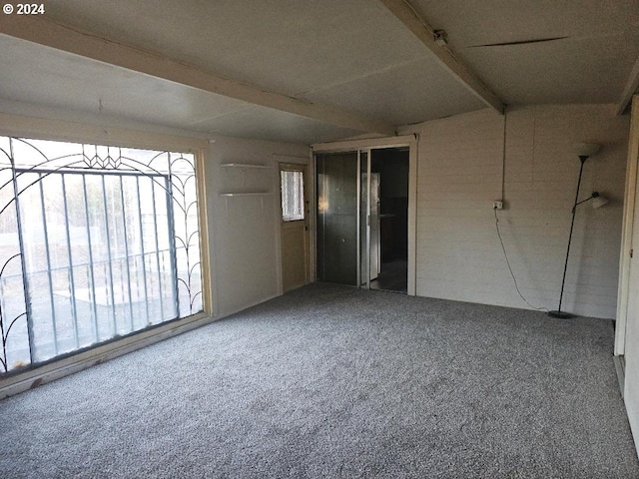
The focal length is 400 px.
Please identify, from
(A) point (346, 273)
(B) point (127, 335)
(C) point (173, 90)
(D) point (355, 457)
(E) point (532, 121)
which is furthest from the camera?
(A) point (346, 273)

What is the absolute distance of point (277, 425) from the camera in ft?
7.88

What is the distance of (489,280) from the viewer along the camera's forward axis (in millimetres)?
4852

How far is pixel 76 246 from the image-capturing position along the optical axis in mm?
3303

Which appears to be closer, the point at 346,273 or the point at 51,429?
the point at 51,429

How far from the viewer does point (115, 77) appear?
2.42 metres

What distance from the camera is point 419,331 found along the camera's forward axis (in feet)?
13.0

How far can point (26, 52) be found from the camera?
77.5 inches

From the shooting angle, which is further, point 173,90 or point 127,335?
point 127,335

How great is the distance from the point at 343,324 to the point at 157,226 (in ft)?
7.03

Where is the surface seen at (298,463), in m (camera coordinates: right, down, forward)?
(-0.11, 1.16, 2.06)

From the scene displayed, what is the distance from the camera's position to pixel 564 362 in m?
3.20

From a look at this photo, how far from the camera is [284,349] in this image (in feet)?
11.6

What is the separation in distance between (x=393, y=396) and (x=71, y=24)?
2.82 meters

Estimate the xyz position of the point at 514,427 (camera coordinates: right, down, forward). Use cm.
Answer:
(114, 110, 234)

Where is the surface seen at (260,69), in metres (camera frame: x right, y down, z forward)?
(-0.41, -1.16, 2.73)

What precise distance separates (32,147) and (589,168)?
5.12 meters

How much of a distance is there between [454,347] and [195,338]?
2.43 metres

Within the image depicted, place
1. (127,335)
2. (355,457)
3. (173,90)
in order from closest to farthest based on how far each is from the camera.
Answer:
(355,457)
(173,90)
(127,335)

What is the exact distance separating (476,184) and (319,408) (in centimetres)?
344

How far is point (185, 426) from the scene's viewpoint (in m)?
2.41

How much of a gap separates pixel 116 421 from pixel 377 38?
2838mm

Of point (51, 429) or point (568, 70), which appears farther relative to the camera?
point (568, 70)
